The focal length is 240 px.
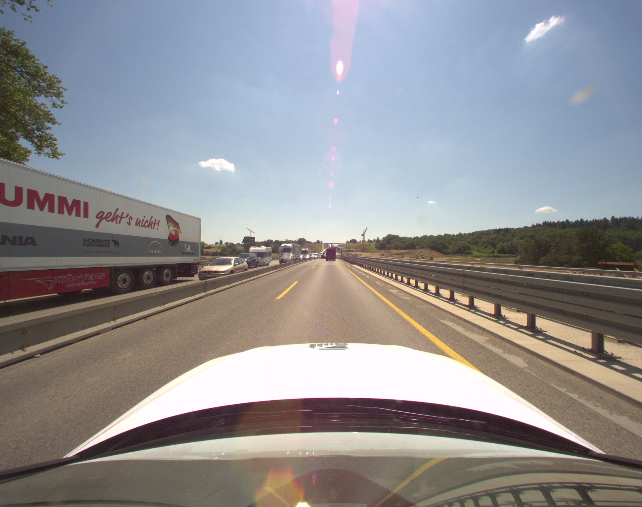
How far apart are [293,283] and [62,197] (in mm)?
8909

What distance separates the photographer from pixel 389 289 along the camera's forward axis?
33.3ft

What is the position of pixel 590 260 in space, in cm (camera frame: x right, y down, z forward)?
(8054, 261, 7302)

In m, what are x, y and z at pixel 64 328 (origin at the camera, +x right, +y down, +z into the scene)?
(-4.49, 1.29, 4.12)

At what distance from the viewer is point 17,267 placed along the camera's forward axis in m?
6.33

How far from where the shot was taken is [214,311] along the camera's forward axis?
21.2 ft

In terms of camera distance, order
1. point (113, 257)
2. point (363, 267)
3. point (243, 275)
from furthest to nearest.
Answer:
1. point (363, 267)
2. point (243, 275)
3. point (113, 257)

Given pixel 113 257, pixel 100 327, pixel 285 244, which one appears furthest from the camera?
pixel 285 244

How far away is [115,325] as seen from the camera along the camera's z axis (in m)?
5.01

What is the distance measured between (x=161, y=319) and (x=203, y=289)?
315 centimetres

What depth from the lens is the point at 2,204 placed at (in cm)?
603

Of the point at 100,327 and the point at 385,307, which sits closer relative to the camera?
the point at 100,327

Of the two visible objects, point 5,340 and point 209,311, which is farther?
point 209,311

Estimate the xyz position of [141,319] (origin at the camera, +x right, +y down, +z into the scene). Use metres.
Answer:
(-4.37, 1.59, 5.71)

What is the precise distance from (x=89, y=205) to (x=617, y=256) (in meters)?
118

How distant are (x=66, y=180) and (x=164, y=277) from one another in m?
5.72

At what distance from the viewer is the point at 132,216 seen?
10.00 m

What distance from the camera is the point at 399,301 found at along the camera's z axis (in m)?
7.67

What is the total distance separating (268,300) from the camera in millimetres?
7921

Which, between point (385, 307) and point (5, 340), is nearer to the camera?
point (5, 340)

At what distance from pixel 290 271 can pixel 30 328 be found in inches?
722

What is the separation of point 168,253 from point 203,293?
17.5 feet

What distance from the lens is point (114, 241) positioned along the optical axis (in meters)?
9.25
